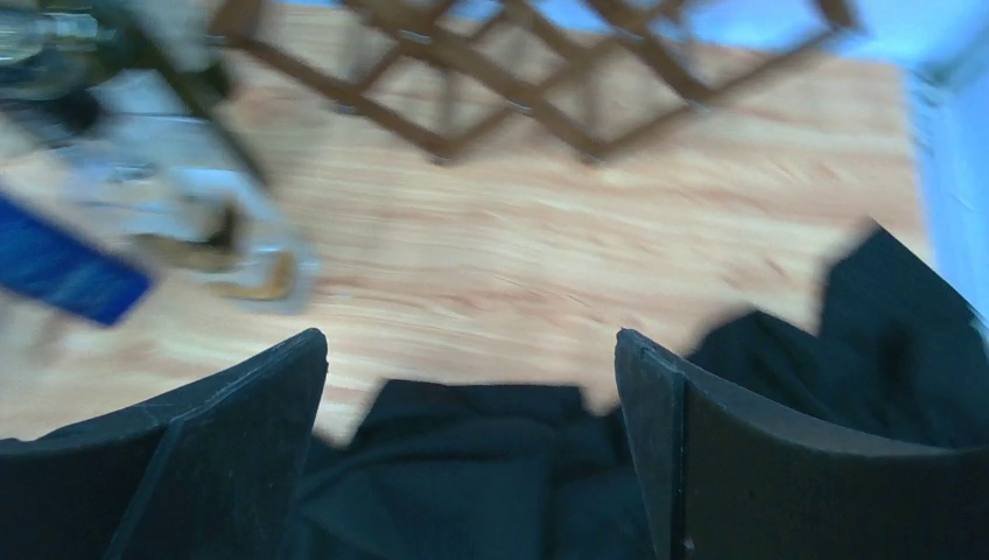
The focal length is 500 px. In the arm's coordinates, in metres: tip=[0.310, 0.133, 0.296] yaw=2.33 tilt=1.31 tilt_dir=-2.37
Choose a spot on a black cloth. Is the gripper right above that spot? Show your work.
Black cloth: at (482, 473)
Where the gripper would land: (492, 436)
Error right in the image ≈ -0.005 m
Error up in the image ≈ -0.024 m
Image right, in the arm's axes = (cos(yaw), sin(yaw)) = (cos(2.33), sin(2.33)) = (-0.688, 0.725)
Image up, in the arm's axes = (-sin(yaw), cos(yaw)) = (-0.725, -0.688)
Move = error right × image right + error up × image up = -0.005 × (-0.688, 0.725) + (-0.024) × (-0.725, -0.688) = (0.021, 0.013) m
Target = tip + move = (0.310, 0.133) + (0.021, 0.013) = (0.331, 0.146) m
Length of the move = √(0.021² + 0.013²) = 0.025 m
Lined up (within 0.02 m)? 0.025 ≥ 0.02, so no
